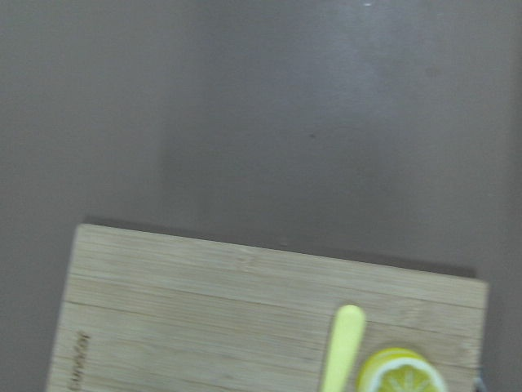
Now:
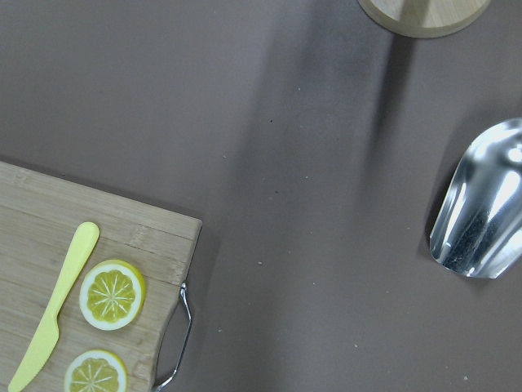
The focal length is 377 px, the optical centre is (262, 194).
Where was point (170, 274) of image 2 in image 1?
[462, 356]
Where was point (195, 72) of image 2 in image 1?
[427, 93]
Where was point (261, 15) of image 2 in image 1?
[497, 11]
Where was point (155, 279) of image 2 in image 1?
[444, 365]
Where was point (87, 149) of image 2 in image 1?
[308, 209]
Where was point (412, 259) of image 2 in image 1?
out of view
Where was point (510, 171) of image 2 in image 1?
out of view
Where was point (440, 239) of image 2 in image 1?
out of view
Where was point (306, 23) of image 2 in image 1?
out of view
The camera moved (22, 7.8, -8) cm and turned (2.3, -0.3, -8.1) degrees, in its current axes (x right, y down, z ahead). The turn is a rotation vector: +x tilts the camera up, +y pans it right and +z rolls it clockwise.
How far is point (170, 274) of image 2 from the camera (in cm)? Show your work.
Match in image 1: (462, 356)
Lens distortion: small
With the camera's turn undone = (462, 356) rotated by (-2.3, 0.3, 8.1) degrees = (442, 402)
Parallax in x = 442 - 170 = 272 px
Pixels from centre = 442 - 262 = 180 px
Depth = (focal length * move right - pixels from centre * move ahead) / parallax = (377 * 22 - 180 * (-8)) / 272 = (8294 - (-1440)) / 272 = 9734 / 272 = 35.8 cm
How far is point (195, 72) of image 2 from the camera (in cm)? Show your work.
Match in image 1: (427, 93)
Lens distortion: small
With the camera's turn undone = (427, 93) rotated by (-2.3, 0.3, 8.1) degrees = (439, 133)
Parallax in x = 439 - 195 = 244 px
Pixels from centre = 439 - 262 = 177 px
Depth = (focal length * move right - pixels from centre * move ahead) / parallax = (377 * 22 - 177 * (-8)) / 244 = (8294 - (-1416)) / 244 = 9710 / 244 = 39.8 cm
